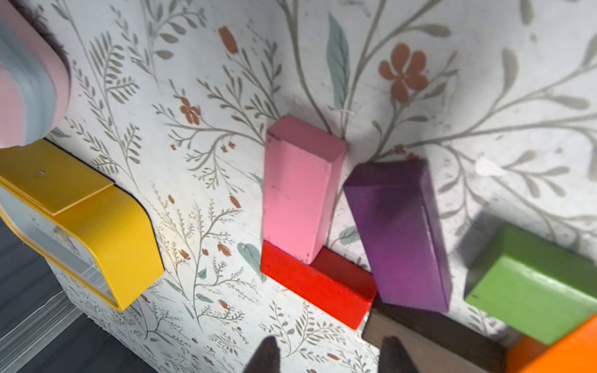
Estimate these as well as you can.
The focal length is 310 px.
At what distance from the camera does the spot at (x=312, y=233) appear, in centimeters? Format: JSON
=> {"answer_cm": 13.5}
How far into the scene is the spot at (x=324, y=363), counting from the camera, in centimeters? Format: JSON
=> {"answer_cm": 23.9}
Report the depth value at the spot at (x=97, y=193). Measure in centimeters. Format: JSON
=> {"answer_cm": 24.0}
